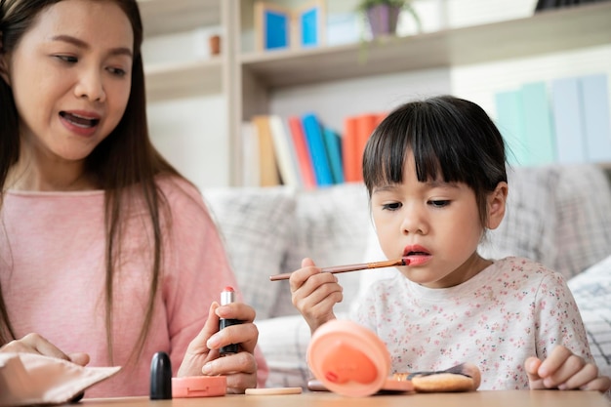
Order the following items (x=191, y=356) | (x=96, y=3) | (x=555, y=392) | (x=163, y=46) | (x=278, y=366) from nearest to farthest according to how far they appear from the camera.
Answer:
(x=555, y=392) → (x=191, y=356) → (x=96, y=3) → (x=278, y=366) → (x=163, y=46)

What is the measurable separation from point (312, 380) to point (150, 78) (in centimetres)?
253

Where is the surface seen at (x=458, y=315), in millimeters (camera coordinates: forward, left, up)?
(1144, -237, -174)

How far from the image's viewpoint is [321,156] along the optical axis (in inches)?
111

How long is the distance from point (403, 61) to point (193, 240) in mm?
1659

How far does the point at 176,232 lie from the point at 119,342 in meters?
0.25

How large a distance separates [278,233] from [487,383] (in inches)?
51.3

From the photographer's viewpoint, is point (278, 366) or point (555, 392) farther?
point (278, 366)

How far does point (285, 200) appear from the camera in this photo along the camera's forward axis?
7.85 feet

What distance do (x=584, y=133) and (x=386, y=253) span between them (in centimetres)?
163

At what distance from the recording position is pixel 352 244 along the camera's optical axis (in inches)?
93.0

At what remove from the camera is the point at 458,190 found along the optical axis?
1.09 m

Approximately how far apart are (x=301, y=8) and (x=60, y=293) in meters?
1.97

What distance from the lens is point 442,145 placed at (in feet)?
3.59

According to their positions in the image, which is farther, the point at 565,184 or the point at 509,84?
the point at 509,84

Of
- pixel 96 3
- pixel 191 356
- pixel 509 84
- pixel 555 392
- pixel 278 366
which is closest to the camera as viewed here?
pixel 555 392

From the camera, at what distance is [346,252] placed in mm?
2359

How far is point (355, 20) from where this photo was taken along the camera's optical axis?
2.91 m

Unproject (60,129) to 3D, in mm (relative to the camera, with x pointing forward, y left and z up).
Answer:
(1317, 438, 132)

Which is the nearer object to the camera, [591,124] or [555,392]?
[555,392]

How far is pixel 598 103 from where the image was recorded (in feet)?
8.05

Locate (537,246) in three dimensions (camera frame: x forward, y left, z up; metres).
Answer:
(2.04, -0.64, -0.12)

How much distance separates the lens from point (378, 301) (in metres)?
1.23
